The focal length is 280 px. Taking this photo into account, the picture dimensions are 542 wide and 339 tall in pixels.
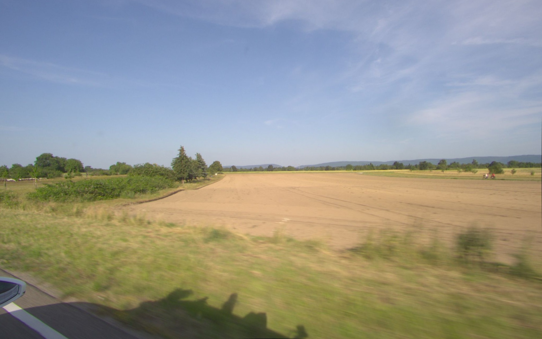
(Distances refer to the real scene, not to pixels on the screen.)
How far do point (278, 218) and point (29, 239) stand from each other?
9243 mm

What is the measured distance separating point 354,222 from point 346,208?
5.01m

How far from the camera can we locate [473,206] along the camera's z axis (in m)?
17.3

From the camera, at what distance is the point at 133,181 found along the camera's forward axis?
34396 millimetres

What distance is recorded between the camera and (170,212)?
17420 mm

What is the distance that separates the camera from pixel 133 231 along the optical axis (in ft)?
28.0

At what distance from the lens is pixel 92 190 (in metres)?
24.1

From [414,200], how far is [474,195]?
9.53 m

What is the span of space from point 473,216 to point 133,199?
27.3 m

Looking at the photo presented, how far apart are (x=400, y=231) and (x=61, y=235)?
1060 centimetres

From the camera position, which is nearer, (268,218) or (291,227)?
(291,227)

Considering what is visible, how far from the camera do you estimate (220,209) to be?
18314mm

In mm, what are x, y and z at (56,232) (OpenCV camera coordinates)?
(-6250, 1606, 8051)

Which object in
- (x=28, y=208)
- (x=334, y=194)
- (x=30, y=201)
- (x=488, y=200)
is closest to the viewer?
(x=28, y=208)

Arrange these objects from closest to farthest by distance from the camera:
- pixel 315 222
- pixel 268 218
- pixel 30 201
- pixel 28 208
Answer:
1. pixel 315 222
2. pixel 268 218
3. pixel 28 208
4. pixel 30 201

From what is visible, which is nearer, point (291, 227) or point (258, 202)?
point (291, 227)

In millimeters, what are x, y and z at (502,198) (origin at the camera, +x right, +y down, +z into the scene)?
(18854, 1884, 22622)

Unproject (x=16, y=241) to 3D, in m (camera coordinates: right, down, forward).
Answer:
(-6.30, 1.58, 6.85)

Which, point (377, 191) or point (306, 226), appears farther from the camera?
point (377, 191)

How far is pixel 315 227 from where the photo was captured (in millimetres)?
11056

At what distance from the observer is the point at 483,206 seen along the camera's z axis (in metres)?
16.8

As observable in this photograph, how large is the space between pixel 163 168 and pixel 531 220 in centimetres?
4719

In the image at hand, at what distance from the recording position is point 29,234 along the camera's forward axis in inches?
314
